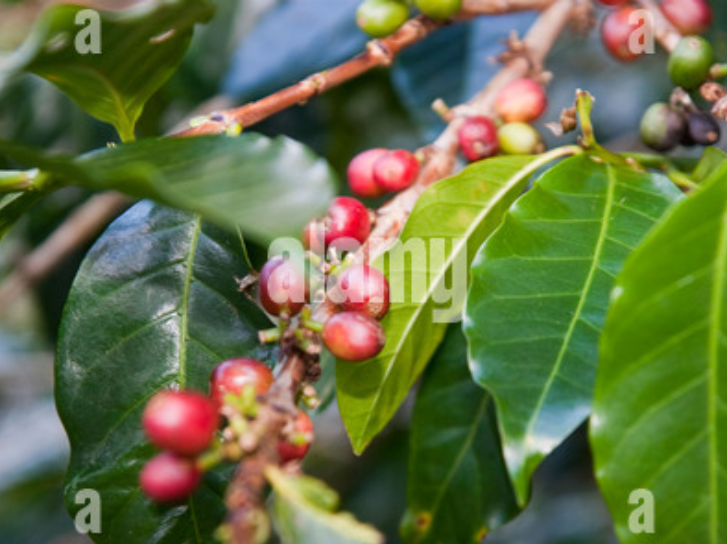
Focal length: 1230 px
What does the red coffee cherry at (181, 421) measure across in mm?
~14mm
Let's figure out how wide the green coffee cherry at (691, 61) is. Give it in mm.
~11mm
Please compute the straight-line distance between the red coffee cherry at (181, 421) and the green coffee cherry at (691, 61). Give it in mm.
~179mm
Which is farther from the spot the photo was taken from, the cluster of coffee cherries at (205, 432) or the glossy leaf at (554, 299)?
the glossy leaf
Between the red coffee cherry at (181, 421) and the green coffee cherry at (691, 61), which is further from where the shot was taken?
the green coffee cherry
